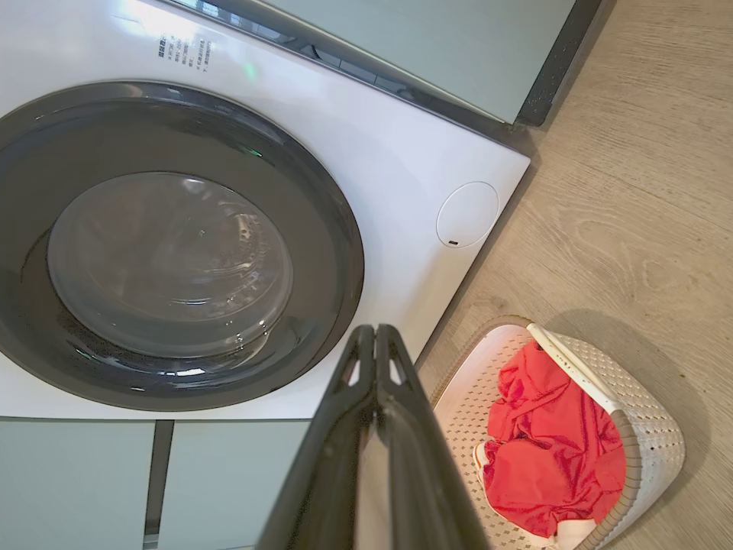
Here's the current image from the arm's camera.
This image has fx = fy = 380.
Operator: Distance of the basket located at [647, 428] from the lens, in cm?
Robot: 30.8 centimeters
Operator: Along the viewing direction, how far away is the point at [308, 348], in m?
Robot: 0.611 meters
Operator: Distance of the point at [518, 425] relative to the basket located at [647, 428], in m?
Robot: 0.177 meters
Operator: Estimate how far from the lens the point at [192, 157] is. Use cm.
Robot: 40.8 centimeters
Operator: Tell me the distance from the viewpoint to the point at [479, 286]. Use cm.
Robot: 67.4 centimeters
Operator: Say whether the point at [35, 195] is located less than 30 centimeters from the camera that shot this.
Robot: no
